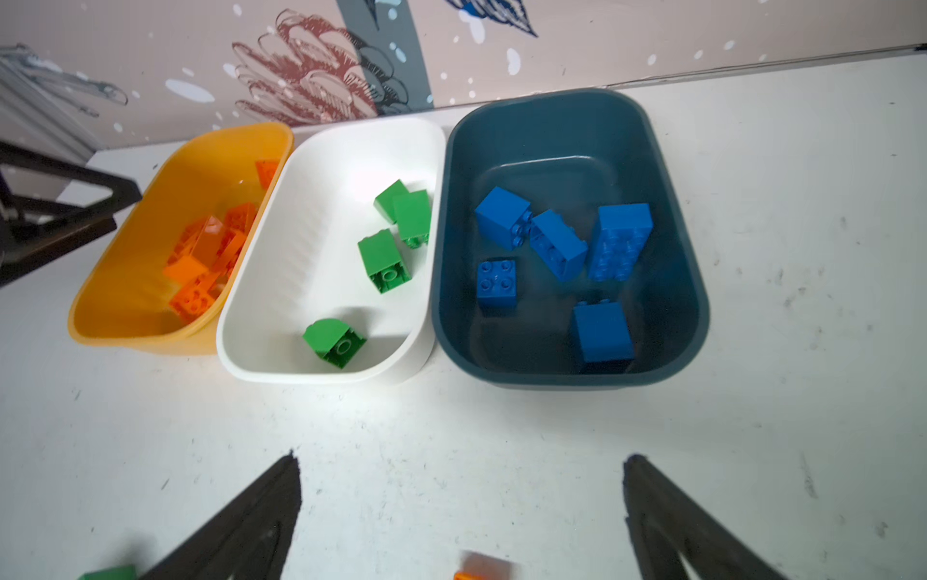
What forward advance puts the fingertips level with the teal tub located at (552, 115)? About 275 mm
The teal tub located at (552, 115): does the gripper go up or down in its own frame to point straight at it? Up
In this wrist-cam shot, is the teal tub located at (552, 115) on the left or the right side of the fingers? Right
